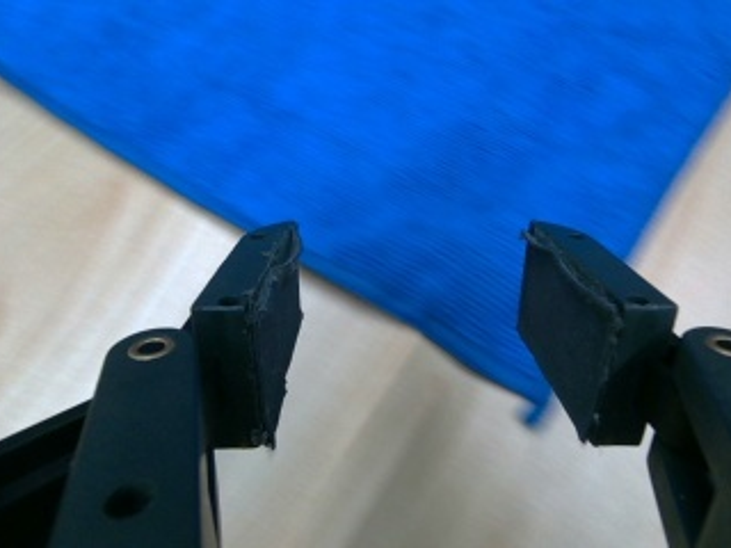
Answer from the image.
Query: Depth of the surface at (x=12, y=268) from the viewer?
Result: 160 mm
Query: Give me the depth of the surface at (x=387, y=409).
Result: 136 mm
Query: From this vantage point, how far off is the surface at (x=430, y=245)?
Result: 156 mm
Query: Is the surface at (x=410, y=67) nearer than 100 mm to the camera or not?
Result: no
